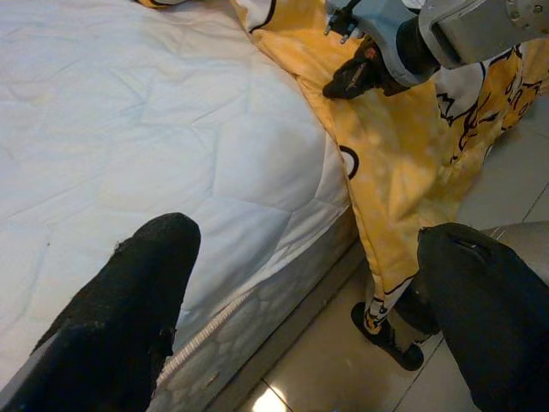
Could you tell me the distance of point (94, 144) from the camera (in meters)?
0.371

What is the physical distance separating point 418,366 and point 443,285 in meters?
0.805

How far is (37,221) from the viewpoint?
328 millimetres

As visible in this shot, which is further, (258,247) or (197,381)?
(197,381)

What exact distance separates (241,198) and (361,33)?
0.186m

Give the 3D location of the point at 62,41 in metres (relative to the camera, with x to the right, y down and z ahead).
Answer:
(-0.288, -0.226, 0.463)

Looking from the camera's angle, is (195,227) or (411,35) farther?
(411,35)

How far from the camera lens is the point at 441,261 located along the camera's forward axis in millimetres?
88

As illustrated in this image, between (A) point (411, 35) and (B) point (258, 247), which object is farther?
(B) point (258, 247)

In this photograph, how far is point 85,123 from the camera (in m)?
0.387

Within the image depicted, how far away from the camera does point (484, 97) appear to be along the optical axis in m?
0.509

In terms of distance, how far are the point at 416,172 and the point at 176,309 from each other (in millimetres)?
412

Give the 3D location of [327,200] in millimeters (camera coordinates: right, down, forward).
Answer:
(57, -11, 404)

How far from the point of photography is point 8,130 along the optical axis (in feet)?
1.280

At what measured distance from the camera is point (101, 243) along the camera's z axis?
12.54 inches

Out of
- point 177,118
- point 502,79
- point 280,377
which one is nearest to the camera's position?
point 177,118

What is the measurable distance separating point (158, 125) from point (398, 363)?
2.352 feet

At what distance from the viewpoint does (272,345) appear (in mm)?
607

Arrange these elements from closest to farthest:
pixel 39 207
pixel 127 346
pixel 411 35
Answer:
pixel 127 346 → pixel 411 35 → pixel 39 207

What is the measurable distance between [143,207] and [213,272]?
0.092 m

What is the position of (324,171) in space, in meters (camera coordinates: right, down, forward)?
(0.053, -0.043, 0.390)

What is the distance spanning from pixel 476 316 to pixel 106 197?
0.338 metres

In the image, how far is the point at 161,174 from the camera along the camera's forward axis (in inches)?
13.78
